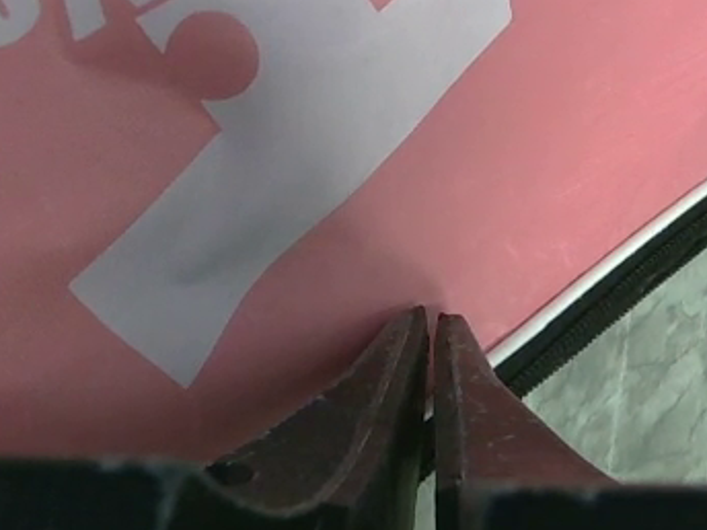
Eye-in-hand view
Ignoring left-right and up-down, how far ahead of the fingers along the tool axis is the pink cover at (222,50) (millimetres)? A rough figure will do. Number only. 11
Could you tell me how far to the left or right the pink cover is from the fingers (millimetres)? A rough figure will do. 28 to the left
